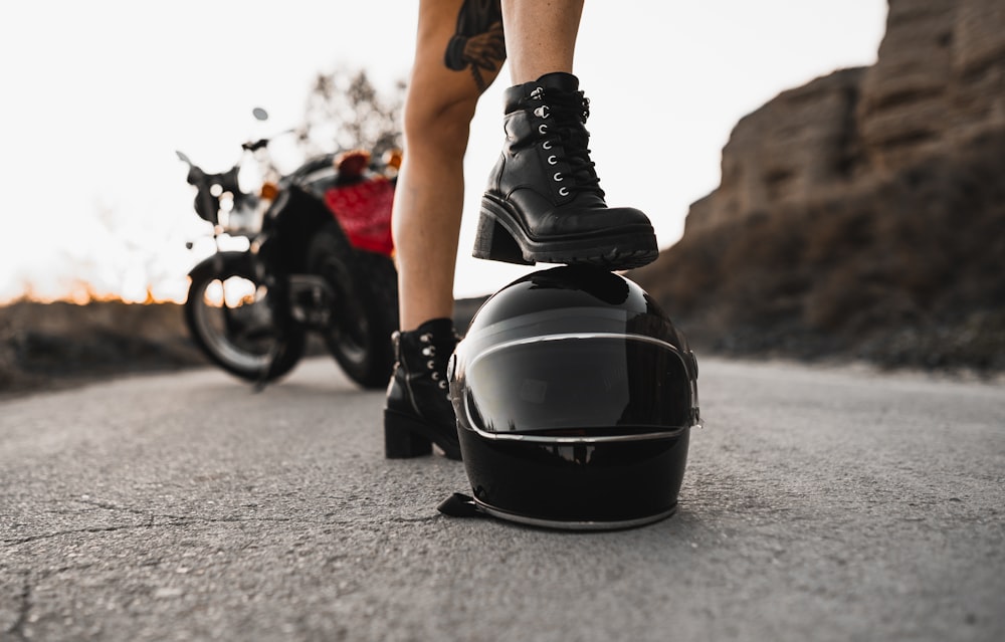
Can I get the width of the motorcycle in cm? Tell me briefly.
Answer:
Looks like 68.9 cm.
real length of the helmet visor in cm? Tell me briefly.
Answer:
It measures roughly 25.0 cm.
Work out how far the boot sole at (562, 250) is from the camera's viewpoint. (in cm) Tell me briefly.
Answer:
It's about 109.1 cm away.
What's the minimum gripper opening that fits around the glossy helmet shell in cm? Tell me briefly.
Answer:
27.1 cm or so.
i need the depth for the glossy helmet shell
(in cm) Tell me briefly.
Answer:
I'd estimate 102.5 cm.
